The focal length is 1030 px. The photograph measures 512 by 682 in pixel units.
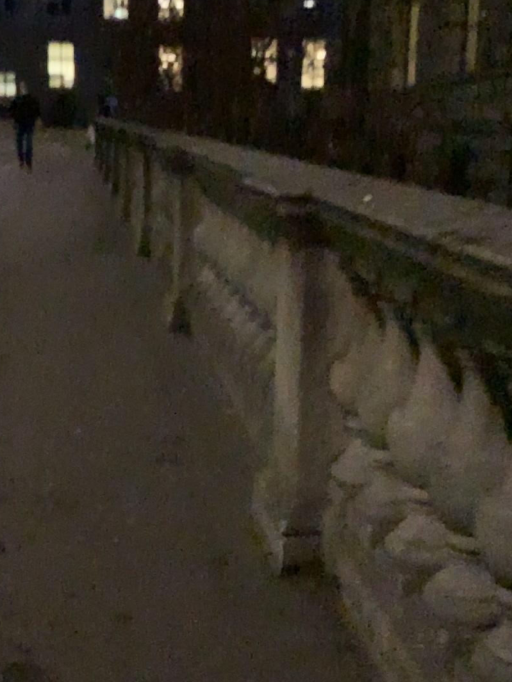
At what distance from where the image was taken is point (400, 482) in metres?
2.50

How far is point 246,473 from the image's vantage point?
3.62 m

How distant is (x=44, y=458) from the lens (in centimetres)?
371

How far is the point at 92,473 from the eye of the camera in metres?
3.59

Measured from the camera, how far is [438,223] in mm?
1890

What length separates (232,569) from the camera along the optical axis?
2868 mm

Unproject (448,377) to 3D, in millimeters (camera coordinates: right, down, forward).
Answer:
(410, 77, 2225)

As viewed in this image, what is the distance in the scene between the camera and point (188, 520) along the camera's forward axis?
126 inches

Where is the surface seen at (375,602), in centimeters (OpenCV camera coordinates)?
(27, 60, 239)

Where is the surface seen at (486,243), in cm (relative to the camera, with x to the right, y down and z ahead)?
(37, -16, 165)

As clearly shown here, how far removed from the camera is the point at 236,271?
481 cm

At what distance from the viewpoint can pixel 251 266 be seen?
469 centimetres
